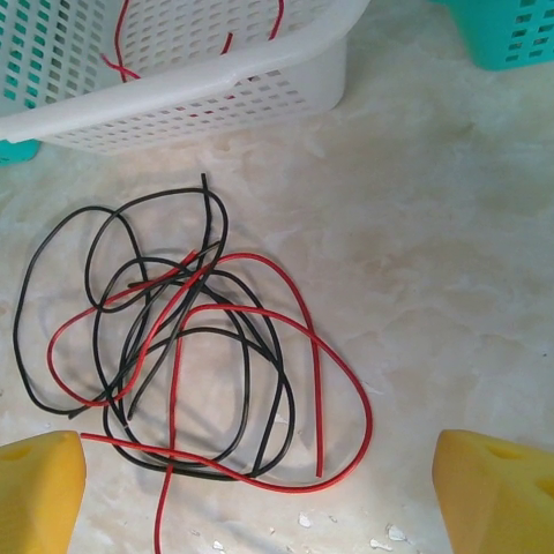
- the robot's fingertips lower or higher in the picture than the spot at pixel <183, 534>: higher
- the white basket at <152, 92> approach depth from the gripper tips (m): 0.158
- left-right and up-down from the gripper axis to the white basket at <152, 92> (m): 0.048 to the left and 0.060 up
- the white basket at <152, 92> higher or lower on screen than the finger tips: higher
